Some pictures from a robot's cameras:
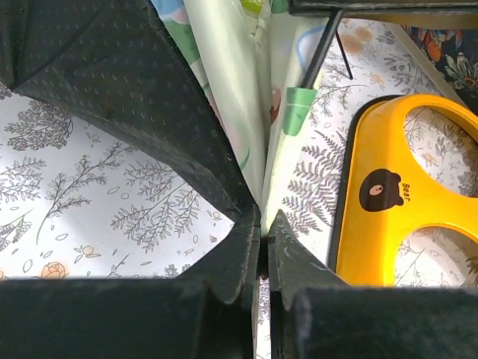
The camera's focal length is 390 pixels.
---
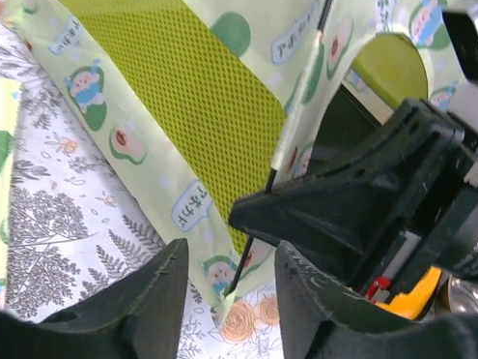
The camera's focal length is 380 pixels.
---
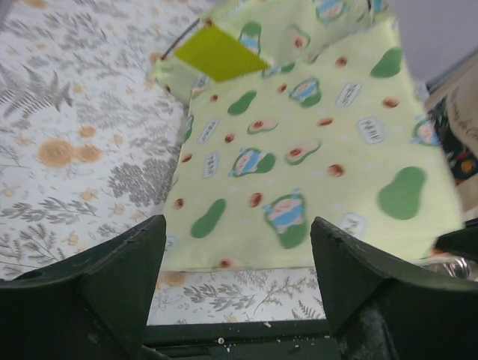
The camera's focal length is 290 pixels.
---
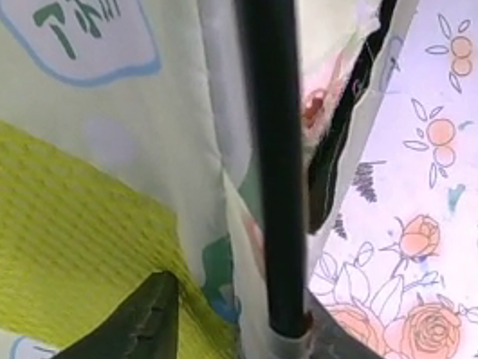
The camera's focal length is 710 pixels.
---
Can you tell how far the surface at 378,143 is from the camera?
11.1 inches
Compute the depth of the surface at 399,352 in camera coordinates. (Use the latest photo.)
11.0 inches
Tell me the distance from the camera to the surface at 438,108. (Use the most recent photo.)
11.4 inches
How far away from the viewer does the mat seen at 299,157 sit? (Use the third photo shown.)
12.8 inches
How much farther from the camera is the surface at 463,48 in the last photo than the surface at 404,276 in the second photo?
4.1 inches
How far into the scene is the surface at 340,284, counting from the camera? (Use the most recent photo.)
10.8 inches
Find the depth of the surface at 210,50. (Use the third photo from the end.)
11.1 inches
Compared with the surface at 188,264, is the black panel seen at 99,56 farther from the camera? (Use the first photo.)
No
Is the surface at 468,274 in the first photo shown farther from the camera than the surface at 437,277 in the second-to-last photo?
Yes
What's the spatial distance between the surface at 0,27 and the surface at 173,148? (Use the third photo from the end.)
9.8 inches
